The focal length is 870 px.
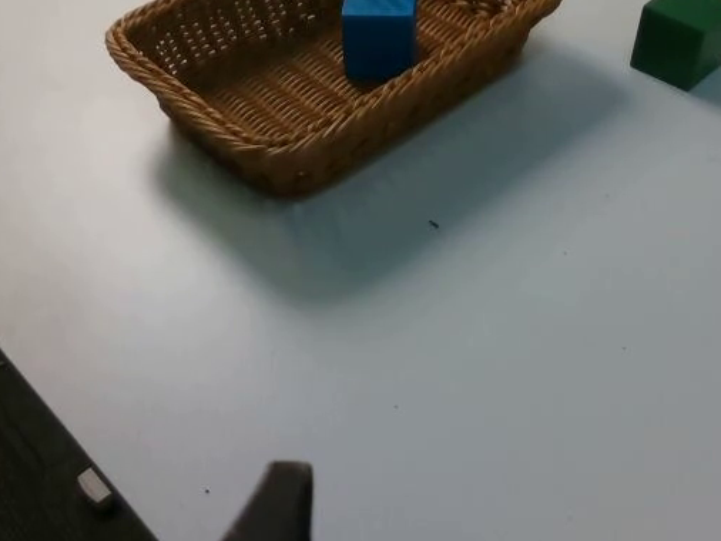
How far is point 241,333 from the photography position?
492mm

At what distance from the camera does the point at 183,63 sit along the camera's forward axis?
0.633 m

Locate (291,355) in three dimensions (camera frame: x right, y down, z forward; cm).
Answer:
(-3.8, 4.7, 48.0)

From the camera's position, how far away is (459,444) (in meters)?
0.440

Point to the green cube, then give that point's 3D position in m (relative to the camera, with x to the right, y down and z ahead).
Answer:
[686, 33], at (0.223, -0.163, 0.610)

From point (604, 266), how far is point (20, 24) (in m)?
0.506

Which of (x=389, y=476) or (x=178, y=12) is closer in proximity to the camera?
(x=389, y=476)

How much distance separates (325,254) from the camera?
0.533 metres

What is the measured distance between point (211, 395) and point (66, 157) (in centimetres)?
23.5

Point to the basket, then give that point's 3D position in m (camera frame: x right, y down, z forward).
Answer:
[234,133], at (-0.075, -0.081, 0.515)

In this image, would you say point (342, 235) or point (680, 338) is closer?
point (680, 338)

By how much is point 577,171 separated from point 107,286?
31.0cm

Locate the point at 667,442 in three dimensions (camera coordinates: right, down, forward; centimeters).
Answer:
(15.4, 8.6, 43.9)

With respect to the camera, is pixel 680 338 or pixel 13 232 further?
pixel 13 232

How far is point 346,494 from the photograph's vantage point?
16.60 inches

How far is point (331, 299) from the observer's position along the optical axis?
1.666 ft

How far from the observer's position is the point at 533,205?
0.558m

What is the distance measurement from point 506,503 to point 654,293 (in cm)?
16.6

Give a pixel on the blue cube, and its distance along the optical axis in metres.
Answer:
(379, 26), 0.602 metres

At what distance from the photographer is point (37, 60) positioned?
0.681 meters
